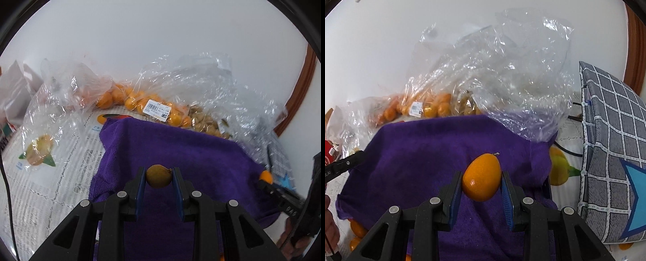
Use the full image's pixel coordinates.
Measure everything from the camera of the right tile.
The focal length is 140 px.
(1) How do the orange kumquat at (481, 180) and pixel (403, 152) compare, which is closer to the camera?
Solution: the orange kumquat at (481, 180)
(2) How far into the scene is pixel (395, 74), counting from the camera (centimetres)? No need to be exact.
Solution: 36cm
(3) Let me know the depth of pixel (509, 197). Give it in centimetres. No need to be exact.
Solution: 8cm
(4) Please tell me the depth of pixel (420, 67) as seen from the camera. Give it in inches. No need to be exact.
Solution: 13in
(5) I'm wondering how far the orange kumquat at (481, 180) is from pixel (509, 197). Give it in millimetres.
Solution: 25mm
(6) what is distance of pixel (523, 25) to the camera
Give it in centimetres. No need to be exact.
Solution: 25cm
